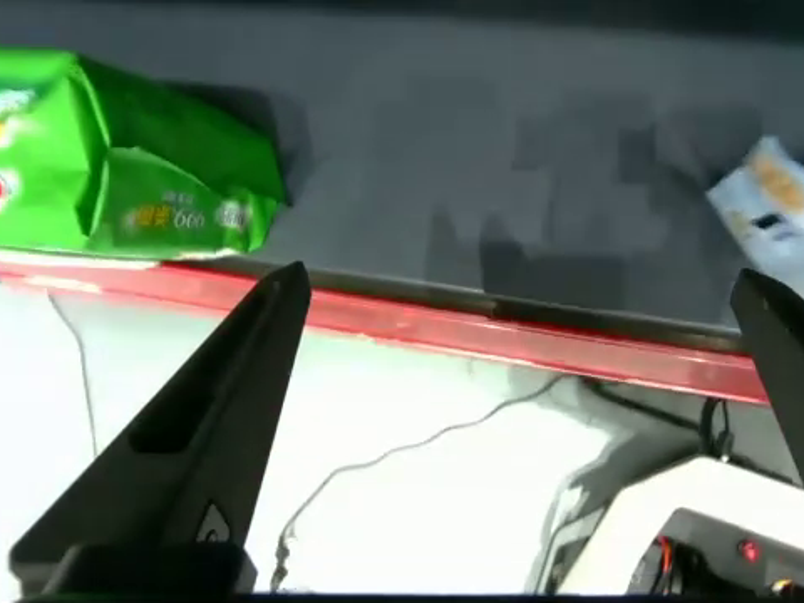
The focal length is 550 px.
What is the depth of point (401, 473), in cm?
113.6
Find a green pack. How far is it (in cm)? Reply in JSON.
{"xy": [109, 158], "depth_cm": 18.3}
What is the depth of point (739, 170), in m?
0.227
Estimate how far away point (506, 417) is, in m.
1.090
